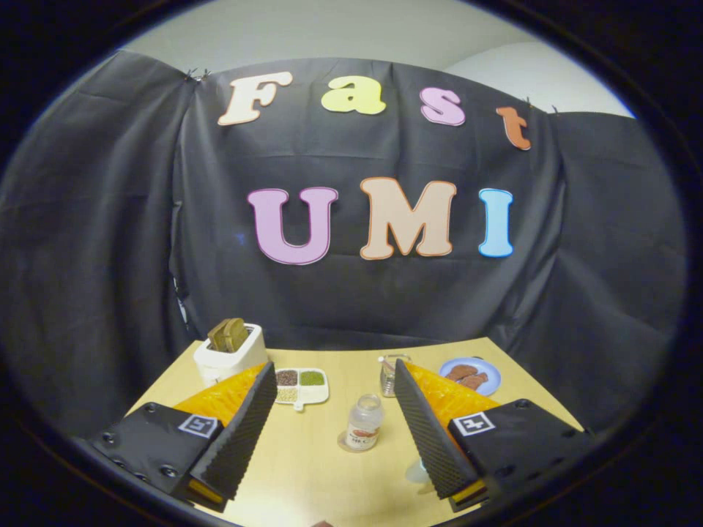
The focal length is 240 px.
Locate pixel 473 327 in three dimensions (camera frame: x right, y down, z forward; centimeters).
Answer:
(51.3, 30.1, 88.1)

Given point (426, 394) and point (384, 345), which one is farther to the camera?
point (384, 345)

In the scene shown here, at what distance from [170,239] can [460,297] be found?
114.4 centimetres

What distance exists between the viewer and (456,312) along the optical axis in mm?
877

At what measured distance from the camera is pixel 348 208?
0.774m

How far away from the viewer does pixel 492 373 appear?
1.791 feet

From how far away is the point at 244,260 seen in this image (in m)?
0.787

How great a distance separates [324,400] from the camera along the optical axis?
0.462 metres

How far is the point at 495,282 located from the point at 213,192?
115.6 cm

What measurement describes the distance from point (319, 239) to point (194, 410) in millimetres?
743

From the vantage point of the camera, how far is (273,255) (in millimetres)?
792

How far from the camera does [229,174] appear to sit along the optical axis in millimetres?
726

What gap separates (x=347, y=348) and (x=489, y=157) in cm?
105.3

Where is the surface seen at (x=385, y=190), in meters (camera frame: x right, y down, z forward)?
(0.115, -0.281, 0.770)

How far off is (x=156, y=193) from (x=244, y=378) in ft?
2.975

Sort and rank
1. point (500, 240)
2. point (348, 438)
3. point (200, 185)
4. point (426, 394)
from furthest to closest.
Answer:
point (500, 240) → point (200, 185) → point (348, 438) → point (426, 394)

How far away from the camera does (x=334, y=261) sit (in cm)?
81.2

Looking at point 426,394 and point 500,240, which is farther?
point 500,240

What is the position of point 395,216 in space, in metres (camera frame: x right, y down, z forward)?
(0.148, -0.184, 0.789)

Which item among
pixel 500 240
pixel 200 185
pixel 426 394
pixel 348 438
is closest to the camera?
pixel 426 394

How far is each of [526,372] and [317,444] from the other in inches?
25.79

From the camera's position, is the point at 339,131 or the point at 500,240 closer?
the point at 339,131

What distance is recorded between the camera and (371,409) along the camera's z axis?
0.980 ft
